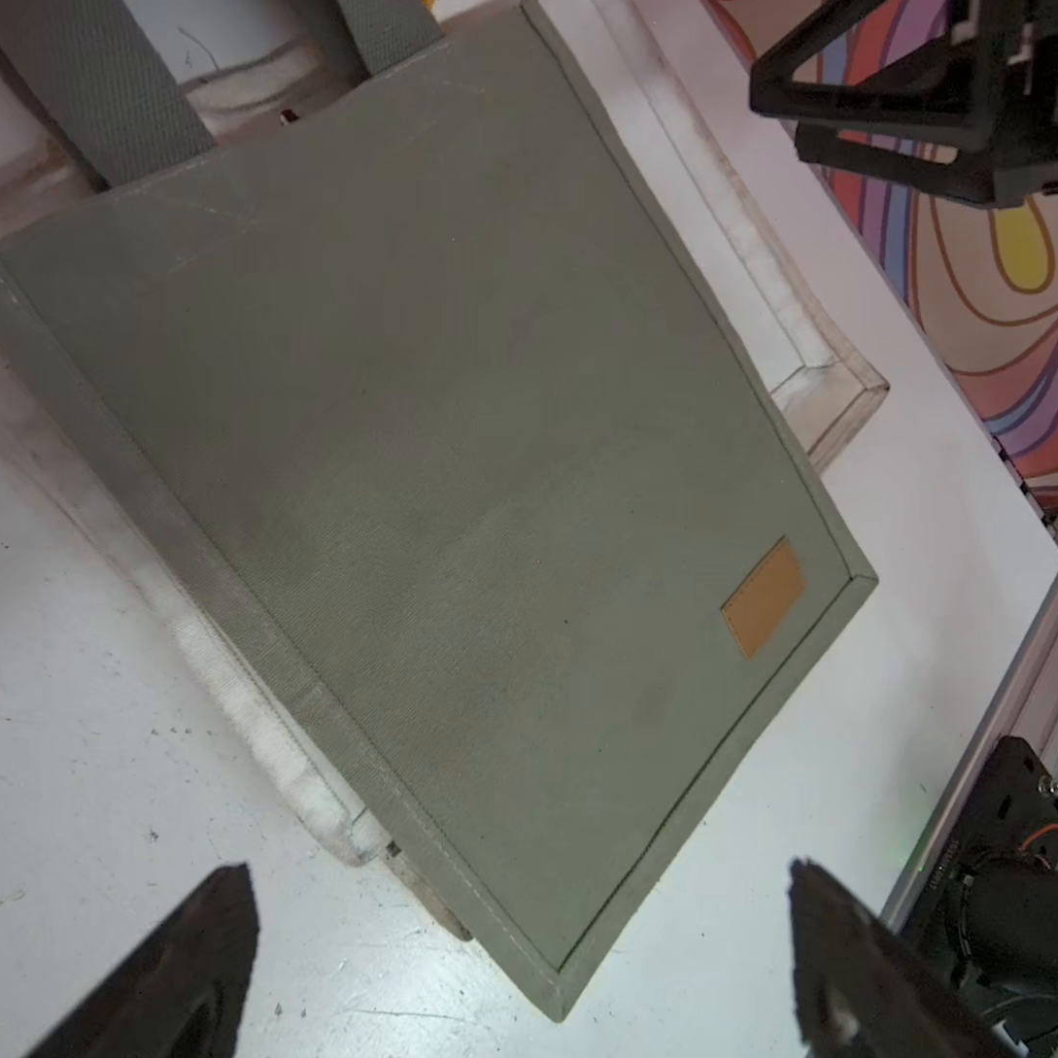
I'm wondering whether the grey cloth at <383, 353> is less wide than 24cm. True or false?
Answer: False
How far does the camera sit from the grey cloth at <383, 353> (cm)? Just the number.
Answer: 24.7
